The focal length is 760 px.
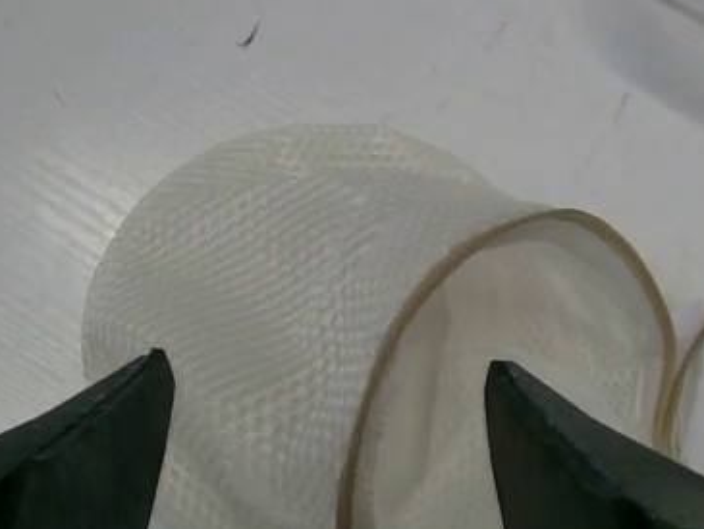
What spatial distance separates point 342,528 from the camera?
15.5 centimetres

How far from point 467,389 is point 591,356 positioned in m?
0.060

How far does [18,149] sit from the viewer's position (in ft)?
0.915

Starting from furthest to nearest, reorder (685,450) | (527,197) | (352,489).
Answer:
(527,197), (685,450), (352,489)

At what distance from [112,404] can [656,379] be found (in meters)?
0.238

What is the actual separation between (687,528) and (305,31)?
27.6cm

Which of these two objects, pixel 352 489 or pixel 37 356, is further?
pixel 37 356

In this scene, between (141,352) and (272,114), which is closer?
(141,352)

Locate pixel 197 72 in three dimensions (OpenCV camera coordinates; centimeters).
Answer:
(-6.1, -7.5, 29.9)

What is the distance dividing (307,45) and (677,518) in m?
0.269

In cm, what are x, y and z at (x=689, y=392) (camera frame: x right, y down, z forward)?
(13.6, 5.2, 30.1)

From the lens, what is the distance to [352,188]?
296 millimetres

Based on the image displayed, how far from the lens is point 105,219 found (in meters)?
0.281

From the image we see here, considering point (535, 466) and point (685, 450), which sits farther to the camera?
point (685, 450)

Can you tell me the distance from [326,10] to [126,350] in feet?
0.524

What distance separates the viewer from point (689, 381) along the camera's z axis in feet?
0.992

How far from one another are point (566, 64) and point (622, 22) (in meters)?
0.037

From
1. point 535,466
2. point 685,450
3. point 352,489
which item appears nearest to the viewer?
point 535,466

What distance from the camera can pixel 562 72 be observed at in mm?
333

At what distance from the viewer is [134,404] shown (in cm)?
12.5

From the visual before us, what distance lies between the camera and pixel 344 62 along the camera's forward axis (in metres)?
0.312

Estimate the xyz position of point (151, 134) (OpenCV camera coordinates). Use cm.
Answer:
(-7.7, -5.0, 29.0)

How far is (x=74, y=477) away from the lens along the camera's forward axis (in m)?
0.099
